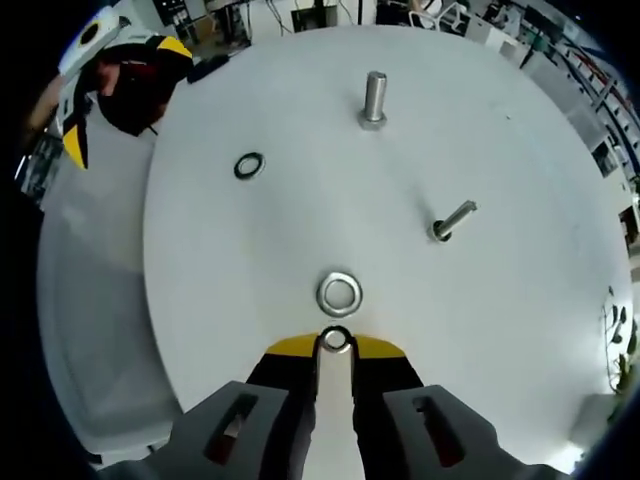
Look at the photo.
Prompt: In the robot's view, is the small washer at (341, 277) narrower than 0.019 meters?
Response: No

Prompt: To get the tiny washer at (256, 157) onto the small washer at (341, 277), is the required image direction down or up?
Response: Down

